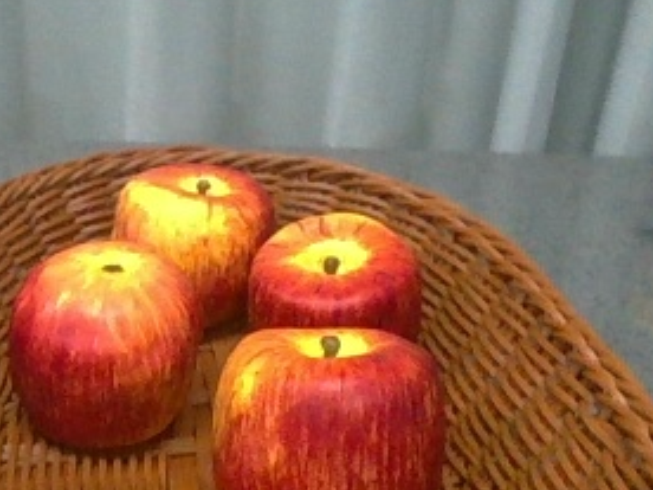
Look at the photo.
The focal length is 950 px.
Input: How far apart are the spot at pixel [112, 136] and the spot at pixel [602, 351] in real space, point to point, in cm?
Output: 45 cm
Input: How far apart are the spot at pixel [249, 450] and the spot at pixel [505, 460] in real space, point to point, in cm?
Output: 10 cm
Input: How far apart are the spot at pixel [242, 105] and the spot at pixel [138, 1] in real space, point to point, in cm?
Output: 12 cm
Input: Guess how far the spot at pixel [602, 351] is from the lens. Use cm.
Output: 31 cm or so.
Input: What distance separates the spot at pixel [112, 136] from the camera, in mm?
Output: It's 679 mm away.
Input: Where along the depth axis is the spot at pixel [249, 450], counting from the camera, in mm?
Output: About 266 mm.
